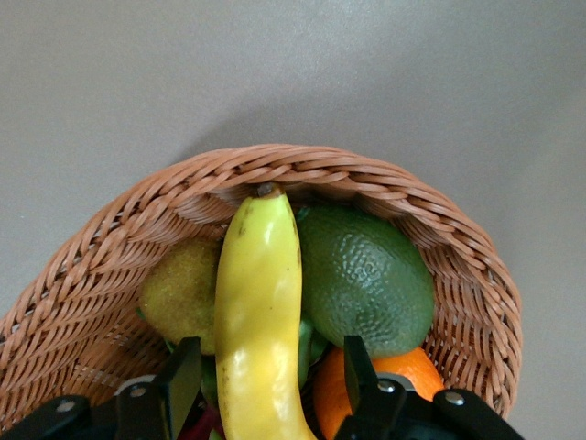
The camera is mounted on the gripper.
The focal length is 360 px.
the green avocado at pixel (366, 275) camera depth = 15.4 centimeters
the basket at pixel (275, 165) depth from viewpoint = 14.5 centimeters
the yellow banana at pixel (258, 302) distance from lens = 13.6 centimeters
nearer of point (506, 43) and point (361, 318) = point (361, 318)
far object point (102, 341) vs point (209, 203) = point (102, 341)
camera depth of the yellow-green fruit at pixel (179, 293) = 16.7 centimeters
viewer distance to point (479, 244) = 15.7 centimeters
